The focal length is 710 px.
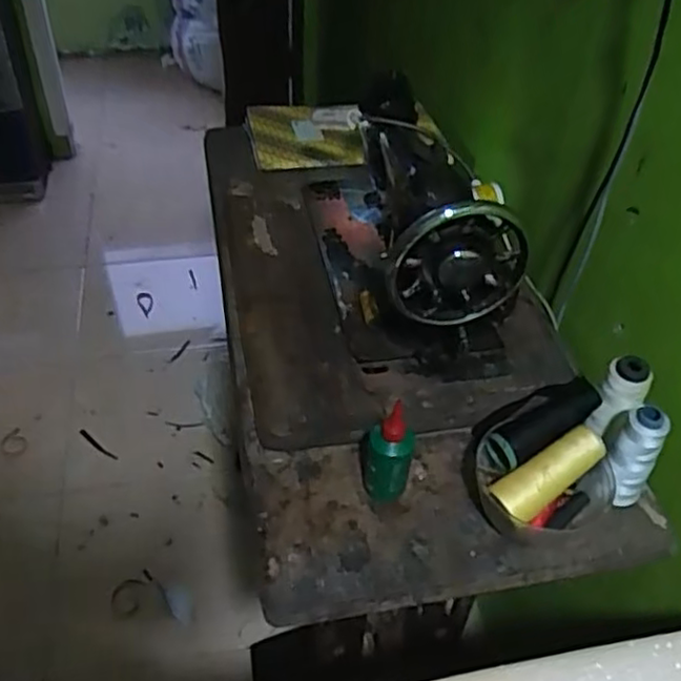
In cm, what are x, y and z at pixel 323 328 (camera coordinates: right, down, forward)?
(-2.0, -1.4, 81.2)

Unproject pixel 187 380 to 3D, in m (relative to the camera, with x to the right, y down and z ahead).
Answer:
(-0.381, 0.101, 1.763)

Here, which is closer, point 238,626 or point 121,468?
point 238,626

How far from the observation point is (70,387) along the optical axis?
68.46 inches

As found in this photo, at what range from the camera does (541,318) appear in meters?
0.862

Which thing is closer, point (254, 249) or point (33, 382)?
point (254, 249)

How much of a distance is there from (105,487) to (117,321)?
0.576 metres

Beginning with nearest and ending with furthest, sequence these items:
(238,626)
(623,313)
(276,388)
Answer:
(276,388)
(623,313)
(238,626)

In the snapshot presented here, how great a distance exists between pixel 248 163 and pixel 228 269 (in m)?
0.261

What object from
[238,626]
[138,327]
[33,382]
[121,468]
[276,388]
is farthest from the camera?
[138,327]

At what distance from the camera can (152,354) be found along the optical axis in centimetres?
187.8

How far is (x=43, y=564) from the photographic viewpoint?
139.8 centimetres

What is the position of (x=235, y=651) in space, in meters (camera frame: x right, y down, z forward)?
(-0.192, 0.570, 1.299)

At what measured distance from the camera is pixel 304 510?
668mm

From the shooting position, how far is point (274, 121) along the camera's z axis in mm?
1164

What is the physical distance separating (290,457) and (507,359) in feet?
0.877

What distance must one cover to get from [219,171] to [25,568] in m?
0.883

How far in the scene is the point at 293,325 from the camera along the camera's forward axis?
0.807 meters

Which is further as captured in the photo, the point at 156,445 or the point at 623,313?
the point at 156,445

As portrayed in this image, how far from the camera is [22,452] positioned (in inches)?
62.01

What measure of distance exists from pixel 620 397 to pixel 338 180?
53.7 centimetres

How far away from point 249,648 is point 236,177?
84.5 cm

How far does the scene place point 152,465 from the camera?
1587 mm
